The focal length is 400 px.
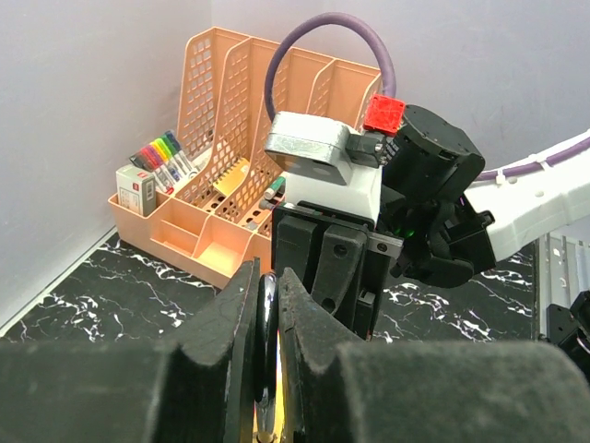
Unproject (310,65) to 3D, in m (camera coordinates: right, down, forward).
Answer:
(0.025, -0.268, 0.689)

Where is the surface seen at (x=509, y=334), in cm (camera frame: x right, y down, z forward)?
(33.4, 17.6, 63.4)

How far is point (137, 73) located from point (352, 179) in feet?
1.902

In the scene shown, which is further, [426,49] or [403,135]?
[426,49]

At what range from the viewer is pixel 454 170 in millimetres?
277

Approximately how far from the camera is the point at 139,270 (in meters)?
0.649

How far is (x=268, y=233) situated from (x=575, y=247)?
1.935 feet

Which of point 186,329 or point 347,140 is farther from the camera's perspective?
point 347,140

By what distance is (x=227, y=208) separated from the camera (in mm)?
699

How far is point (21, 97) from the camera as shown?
0.495 m

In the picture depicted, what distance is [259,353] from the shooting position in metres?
0.110

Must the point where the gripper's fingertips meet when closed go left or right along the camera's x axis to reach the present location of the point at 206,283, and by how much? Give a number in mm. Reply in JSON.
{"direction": "left", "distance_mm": 134}

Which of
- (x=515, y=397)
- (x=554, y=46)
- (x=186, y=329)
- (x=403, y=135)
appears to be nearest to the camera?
(x=515, y=397)

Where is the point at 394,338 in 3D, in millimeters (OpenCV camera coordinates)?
(148, 175, 605)

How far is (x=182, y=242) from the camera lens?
648mm

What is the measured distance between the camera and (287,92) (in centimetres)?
73.0

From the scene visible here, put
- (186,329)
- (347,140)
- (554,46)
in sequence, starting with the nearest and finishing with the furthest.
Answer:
(186,329)
(347,140)
(554,46)

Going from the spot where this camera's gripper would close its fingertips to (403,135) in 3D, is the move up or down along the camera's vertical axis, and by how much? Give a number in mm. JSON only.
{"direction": "up", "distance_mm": 76}

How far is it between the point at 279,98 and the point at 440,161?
0.502 meters

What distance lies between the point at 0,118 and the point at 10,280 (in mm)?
235

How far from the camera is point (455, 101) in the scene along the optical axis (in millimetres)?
721

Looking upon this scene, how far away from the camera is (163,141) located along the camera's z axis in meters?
0.717

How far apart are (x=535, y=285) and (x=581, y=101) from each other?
0.311 m

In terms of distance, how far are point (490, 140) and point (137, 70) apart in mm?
636

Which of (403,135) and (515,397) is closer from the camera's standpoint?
(515,397)

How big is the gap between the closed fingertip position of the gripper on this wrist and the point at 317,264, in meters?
0.095

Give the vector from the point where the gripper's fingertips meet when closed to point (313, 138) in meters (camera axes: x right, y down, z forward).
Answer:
(0.020, -0.062, 0.058)
